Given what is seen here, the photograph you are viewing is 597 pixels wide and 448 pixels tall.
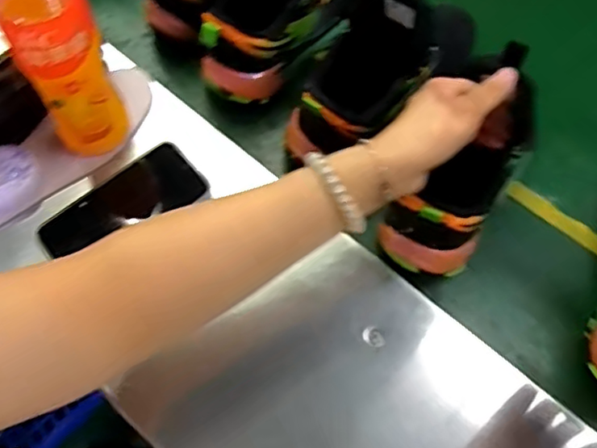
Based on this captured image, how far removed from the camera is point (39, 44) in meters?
0.402

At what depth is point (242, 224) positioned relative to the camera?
1.294 feet

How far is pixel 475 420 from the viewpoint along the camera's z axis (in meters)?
0.605

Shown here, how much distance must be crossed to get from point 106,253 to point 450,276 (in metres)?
0.305

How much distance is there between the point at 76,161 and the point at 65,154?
0.013 meters

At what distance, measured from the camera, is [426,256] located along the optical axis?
1.671ft

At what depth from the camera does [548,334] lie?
54.4 cm

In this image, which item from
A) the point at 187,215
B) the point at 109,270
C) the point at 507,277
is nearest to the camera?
the point at 109,270

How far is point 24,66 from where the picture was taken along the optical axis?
16.50 inches

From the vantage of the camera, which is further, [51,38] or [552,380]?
[552,380]

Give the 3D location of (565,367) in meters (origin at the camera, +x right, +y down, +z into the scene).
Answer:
(0.227, 0.121, 0.528)

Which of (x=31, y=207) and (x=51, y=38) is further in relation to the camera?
(x=31, y=207)

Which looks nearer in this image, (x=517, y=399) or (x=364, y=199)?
(x=364, y=199)

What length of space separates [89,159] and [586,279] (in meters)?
0.482

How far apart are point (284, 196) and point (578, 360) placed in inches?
12.35

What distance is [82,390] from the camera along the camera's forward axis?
14.21 inches

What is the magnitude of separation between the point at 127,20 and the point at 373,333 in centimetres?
46.2

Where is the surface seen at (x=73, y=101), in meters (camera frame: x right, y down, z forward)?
(-0.188, -0.103, 0.477)

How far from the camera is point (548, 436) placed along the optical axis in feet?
2.007

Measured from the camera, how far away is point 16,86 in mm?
490

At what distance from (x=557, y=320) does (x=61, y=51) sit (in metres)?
0.478

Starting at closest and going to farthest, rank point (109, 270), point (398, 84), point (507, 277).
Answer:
point (109, 270) → point (398, 84) → point (507, 277)

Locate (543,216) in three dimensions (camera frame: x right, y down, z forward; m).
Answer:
(0.239, -0.009, 0.591)
